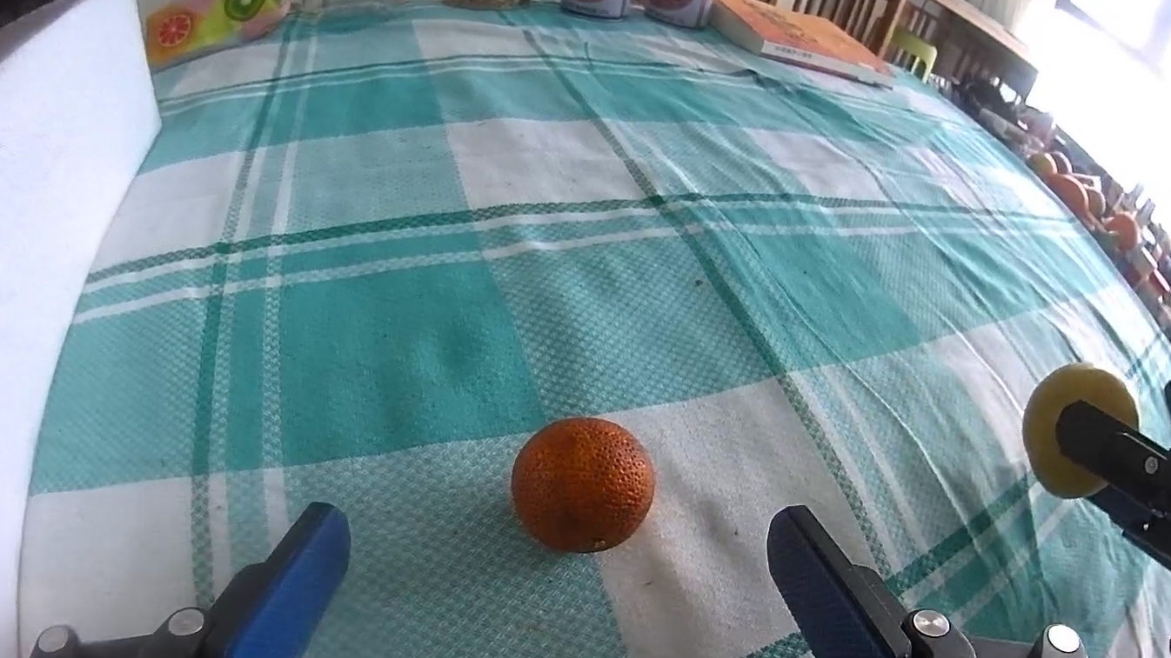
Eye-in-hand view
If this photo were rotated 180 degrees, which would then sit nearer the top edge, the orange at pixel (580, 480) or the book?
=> The orange
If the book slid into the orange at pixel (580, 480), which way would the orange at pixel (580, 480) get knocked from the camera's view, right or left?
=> Left
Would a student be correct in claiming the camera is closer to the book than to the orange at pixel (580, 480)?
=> No
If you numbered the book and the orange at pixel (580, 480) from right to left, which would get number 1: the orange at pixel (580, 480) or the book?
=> The book
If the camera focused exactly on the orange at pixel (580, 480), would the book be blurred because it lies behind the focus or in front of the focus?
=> Behind the focus
